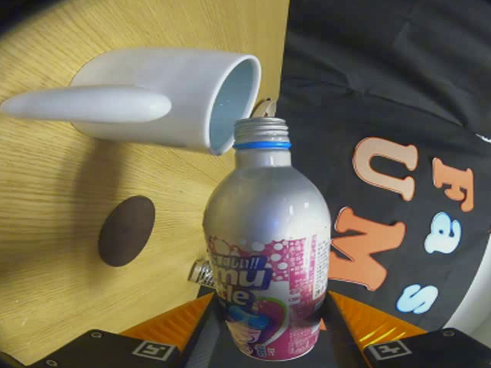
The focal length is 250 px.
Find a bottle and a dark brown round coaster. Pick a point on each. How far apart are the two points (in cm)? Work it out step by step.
Bottle: pixel (269, 244), depth ≈ 10.4 cm
Dark brown round coaster: pixel (127, 230), depth ≈ 27.2 cm
Offset across the image ≈ 17.2 cm
Depth offset = 27.2 - 10.4 = 16.8 cm
Straight-line distance = √(offset across the image² + depth offset²) = √(17.2² + 16.8²) = 24.0 cm
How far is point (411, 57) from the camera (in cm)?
51.5
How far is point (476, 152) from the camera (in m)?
0.723
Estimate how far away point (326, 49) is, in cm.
58.8
